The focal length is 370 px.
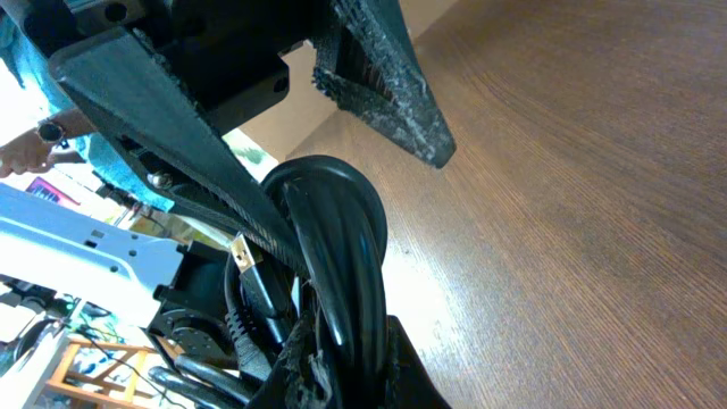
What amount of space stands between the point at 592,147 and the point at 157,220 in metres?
2.302

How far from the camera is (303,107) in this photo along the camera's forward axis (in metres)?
0.826

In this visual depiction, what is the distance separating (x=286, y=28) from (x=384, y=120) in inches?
2.05

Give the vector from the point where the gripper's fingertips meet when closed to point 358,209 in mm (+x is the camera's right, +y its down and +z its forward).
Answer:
(0, -33, 3)

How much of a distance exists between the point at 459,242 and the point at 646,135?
17.7 centimetres

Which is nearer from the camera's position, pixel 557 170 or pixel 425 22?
pixel 557 170

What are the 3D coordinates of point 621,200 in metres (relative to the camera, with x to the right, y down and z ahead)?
(0.199, -0.002, 0.278)

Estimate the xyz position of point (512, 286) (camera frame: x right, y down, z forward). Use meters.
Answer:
(0.123, 0.068, 0.297)

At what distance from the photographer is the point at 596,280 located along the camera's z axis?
257 millimetres

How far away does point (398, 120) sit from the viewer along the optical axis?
0.134 meters

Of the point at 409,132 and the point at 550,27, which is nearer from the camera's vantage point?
the point at 409,132

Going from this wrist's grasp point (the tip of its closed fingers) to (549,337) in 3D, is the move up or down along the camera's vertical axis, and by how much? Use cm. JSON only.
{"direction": "down", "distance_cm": 5.9}

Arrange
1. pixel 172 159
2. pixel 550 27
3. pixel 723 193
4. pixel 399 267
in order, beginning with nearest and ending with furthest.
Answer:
pixel 172 159, pixel 723 193, pixel 399 267, pixel 550 27

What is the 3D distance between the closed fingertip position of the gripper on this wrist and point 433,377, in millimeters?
234

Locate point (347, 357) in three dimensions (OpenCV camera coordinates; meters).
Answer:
(-0.003, 0.030, 0.071)

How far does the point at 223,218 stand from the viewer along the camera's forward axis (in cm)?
11.7

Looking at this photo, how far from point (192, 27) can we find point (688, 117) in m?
0.350

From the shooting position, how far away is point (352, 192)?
10.5cm

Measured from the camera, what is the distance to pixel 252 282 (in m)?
0.128

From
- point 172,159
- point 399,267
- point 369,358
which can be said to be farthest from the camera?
point 399,267

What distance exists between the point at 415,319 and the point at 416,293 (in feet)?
0.089

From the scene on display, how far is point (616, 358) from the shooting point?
222 mm

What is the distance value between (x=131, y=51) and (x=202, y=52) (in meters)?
0.035

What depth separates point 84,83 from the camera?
0.086m

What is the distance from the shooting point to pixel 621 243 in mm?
260

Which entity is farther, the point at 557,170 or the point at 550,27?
the point at 550,27

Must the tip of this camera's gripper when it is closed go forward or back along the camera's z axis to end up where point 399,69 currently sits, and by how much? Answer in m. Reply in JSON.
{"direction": "forward", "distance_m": 0.022}
